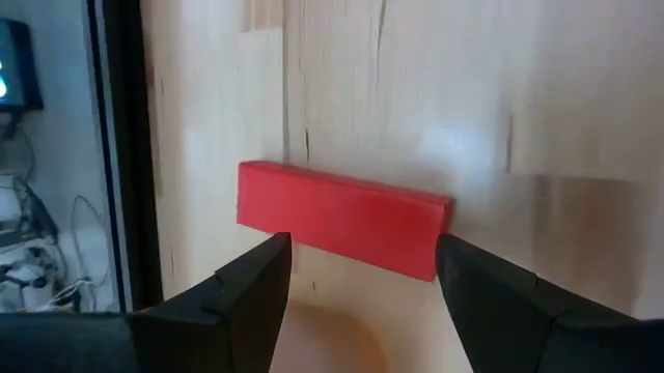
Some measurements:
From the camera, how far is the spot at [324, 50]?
13.6 cm

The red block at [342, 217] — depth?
12.8 cm

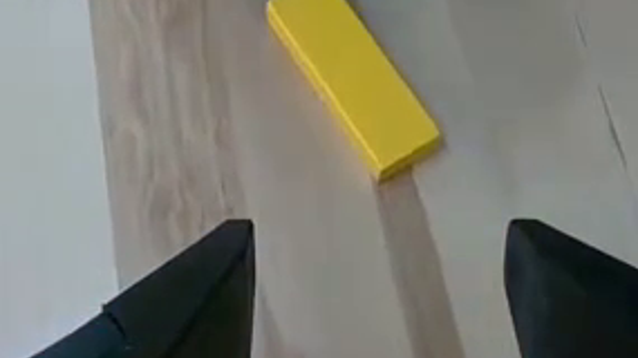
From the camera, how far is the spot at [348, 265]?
24.4 cm

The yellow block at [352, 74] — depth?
24.7 cm

